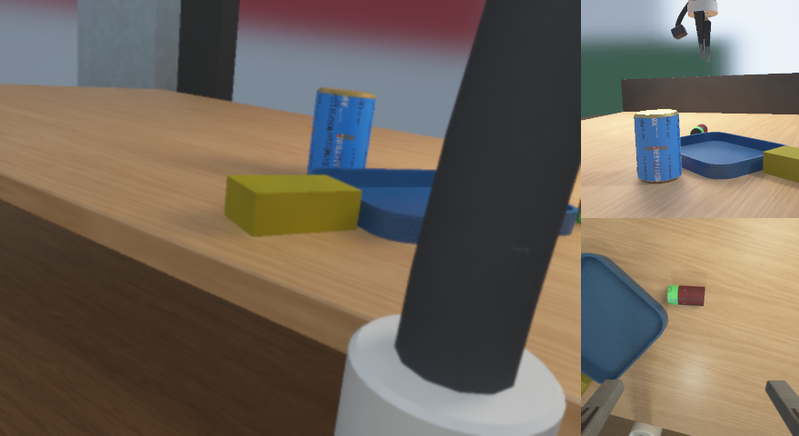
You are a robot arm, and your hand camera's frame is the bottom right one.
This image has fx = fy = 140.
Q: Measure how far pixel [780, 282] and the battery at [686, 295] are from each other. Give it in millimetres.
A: The distance separating pixel [780, 282] and the battery at [686, 295] is roughly 161 millimetres.
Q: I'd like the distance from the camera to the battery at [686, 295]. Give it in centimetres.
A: The battery at [686, 295] has a depth from the camera of 23 centimetres.
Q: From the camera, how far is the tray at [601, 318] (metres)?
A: From the viewpoint of this photo, the tray at [601, 318] is 0.30 metres away.
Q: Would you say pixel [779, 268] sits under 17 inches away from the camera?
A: yes
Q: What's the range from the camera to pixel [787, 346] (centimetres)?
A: In this image, the depth of pixel [787, 346] is roughly 28 centimetres.
